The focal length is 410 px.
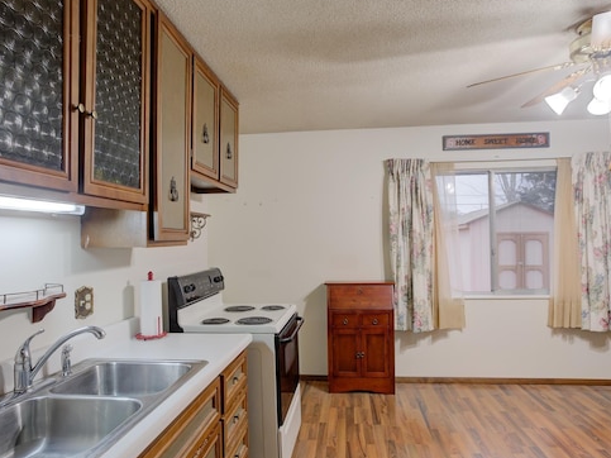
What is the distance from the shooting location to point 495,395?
11.7 feet

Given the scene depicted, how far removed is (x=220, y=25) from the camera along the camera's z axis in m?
2.00

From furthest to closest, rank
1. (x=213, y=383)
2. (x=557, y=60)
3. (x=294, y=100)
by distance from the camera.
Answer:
(x=294, y=100), (x=557, y=60), (x=213, y=383)

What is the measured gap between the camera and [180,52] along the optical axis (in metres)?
2.03

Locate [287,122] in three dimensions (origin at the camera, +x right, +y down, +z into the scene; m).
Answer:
(-0.16, -0.95, 3.66)

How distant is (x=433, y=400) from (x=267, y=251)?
1.97 metres

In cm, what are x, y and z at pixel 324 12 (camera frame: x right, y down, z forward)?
(8, -98, 188)

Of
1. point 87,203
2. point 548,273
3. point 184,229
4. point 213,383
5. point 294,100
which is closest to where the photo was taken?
point 87,203

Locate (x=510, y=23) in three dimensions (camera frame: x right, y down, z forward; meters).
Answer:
(0.98, -0.98, 2.00)

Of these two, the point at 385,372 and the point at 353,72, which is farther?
the point at 385,372

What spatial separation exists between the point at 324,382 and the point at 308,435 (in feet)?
3.47

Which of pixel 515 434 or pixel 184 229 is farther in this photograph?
pixel 515 434

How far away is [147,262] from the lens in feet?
7.83

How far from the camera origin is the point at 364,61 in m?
2.41

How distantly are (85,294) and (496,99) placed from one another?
9.97ft

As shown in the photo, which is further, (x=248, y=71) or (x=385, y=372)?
(x=385, y=372)

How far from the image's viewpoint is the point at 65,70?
1.17 m

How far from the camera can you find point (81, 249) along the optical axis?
1.79 m

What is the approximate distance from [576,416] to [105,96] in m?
3.70

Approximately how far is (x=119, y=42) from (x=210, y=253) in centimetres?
277

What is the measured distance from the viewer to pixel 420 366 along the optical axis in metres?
3.89

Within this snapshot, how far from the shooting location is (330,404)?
11.2ft

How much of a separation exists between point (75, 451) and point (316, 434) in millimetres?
1952
